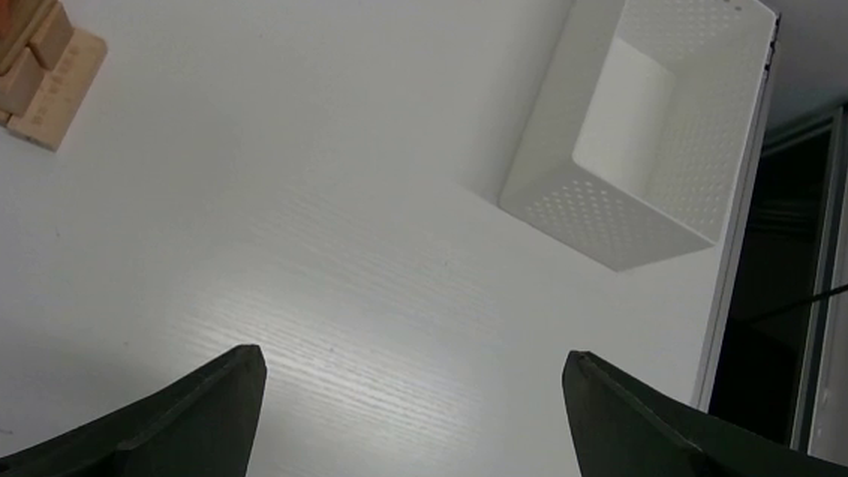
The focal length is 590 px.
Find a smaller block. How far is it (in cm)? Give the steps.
Position in the image: (54, 33)
Edge pixels: (37, 61), (66, 17)
Apparent span = √((66 - 37)² + (61 - 17)²) = 53 px
Physical span ≈ 3.0 cm
Distance = focal length × physical span / apparent span = 590 × 3.0 / 53 = 33.4 cm
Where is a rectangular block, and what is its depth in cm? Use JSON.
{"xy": [44, 123], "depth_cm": 34.0}
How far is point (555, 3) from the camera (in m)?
0.50
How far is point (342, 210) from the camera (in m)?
0.41
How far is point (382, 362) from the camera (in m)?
0.40
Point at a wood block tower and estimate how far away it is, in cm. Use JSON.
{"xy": [24, 66], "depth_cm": 31.8}
